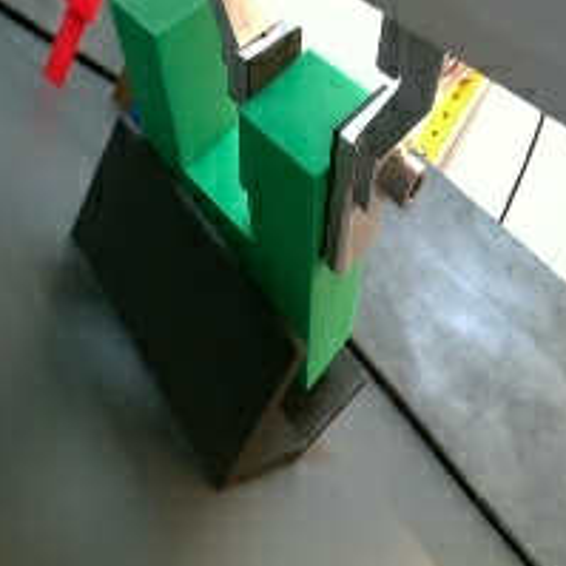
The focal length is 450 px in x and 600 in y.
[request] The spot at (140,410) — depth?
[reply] 15.5 centimetres
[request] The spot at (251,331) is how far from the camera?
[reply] 15.0 centimetres
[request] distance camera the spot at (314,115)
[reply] 12.5 centimetres
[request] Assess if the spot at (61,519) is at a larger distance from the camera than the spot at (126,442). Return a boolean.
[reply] false
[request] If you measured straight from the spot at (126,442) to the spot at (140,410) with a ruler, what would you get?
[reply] 1.6 centimetres
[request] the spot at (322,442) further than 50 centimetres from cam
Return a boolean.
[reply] false
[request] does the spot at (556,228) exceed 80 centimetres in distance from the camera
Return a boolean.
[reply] false
